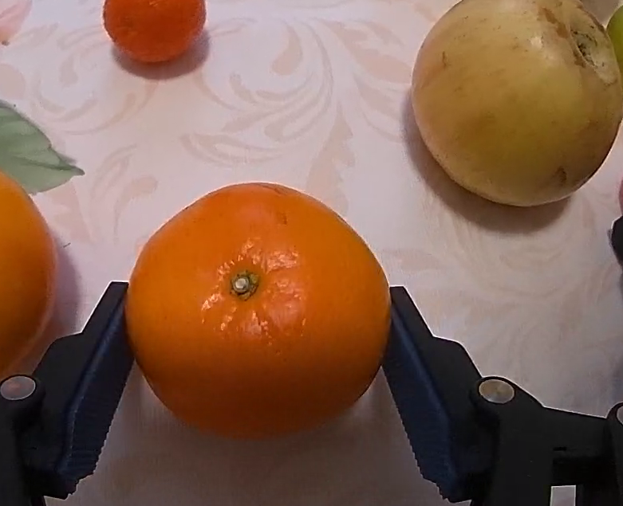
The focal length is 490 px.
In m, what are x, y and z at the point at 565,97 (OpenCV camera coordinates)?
(0.068, -0.038, 0.112)

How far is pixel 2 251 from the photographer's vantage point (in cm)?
9.3

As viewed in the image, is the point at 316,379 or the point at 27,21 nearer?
the point at 316,379

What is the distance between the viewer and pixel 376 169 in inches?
6.16

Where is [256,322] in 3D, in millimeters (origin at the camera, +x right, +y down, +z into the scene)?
(-10, 13, 88)

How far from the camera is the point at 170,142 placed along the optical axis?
148 mm

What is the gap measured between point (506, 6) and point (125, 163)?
0.12m

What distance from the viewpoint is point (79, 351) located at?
86 mm

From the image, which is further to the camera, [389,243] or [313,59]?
[313,59]

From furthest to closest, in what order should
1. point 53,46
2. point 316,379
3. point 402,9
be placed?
1. point 402,9
2. point 53,46
3. point 316,379

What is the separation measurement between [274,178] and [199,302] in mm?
69

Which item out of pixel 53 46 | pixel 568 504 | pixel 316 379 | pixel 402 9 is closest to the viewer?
pixel 316 379

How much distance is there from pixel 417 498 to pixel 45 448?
0.10 meters

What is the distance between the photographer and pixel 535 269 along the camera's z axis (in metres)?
0.15

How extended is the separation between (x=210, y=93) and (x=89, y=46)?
5.2 cm

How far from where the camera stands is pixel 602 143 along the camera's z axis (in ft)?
0.40

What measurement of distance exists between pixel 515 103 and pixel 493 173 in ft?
0.07

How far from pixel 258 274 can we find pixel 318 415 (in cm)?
3.2

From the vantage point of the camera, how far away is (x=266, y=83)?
0.16 meters

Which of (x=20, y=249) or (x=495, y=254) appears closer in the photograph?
(x=20, y=249)

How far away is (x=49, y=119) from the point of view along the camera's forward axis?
0.469 ft

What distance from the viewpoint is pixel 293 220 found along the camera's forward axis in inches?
3.90

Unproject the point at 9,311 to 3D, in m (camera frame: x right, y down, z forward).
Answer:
(-0.066, 0.015, 0.094)
